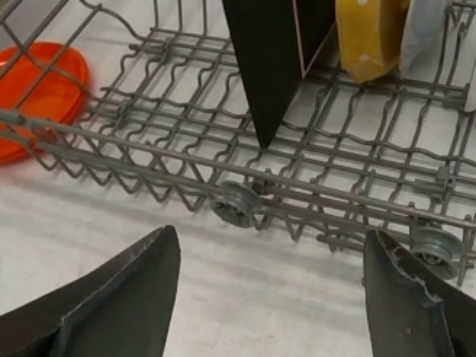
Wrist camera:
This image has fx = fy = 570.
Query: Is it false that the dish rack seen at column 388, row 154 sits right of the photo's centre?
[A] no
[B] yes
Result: [A] no
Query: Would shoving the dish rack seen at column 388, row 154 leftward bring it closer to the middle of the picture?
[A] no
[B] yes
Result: [B] yes
